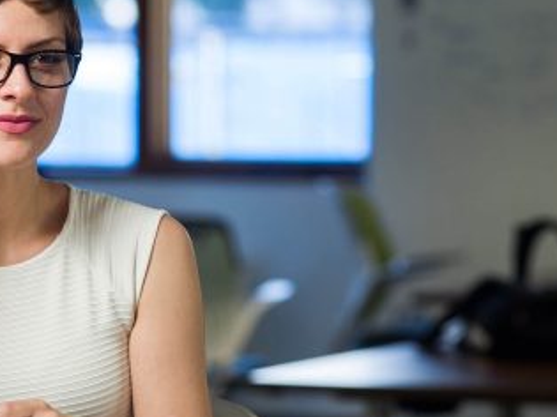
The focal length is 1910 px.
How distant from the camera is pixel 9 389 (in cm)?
214

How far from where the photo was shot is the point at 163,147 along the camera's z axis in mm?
8602

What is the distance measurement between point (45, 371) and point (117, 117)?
6514 mm

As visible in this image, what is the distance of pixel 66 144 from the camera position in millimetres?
8735

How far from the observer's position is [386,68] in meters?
7.80

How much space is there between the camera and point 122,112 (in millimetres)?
8624

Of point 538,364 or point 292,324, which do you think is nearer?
point 538,364

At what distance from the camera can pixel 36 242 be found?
87.8 inches

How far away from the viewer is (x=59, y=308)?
2.18 m

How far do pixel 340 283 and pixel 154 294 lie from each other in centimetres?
603

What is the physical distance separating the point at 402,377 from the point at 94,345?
1.49m

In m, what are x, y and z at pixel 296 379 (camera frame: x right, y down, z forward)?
(0.03, 0.31, 3.51)

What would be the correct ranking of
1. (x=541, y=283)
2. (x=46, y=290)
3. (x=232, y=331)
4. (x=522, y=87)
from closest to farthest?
(x=46, y=290), (x=541, y=283), (x=232, y=331), (x=522, y=87)

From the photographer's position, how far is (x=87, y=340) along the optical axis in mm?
2179

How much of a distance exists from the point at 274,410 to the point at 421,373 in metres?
4.66

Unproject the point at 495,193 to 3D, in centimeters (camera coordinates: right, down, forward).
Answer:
(87, -6, 773)

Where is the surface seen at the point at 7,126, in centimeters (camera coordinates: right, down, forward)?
(-29, -9, 204)

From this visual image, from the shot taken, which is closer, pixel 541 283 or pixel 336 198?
pixel 541 283

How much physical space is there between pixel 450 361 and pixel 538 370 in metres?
0.20

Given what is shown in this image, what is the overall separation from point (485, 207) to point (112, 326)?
18.5ft

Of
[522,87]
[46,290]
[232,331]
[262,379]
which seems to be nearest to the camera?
[46,290]

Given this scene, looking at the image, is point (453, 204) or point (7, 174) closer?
point (7, 174)

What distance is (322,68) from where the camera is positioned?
8367 mm
